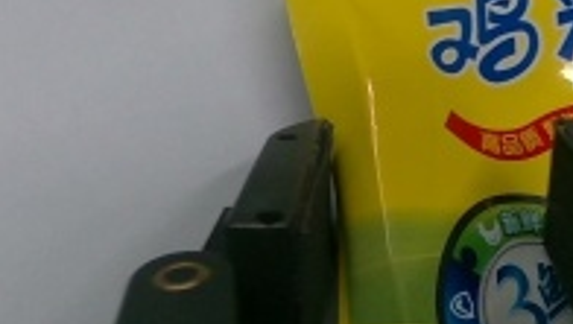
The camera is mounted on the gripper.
Operator: distance the spot at pixel (472, 237) and the spot at pixel (36, 156)
[cm] Number only.
Robot: 8
Operator: Give me the range from the camera to the spot at pixel (346, 234). [cm] Number only.
Robot: 9
Operator: please estimate depth for the spot at pixel (27, 287)
[cm] Number only.
Robot: 11
Operator: depth from camera for the spot at pixel (150, 275)
[cm] Number only.
Robot: 7
Operator: Estimate depth: the spot at pixel (472, 237). [cm] Number only.
Robot: 10
Operator: So is the spot at pixel (36, 156) further from the camera than 20 cm, would you say?
Robot: No.
Operator: Is the spot at pixel (267, 246) out past 5 cm from the camera?
Robot: Yes.
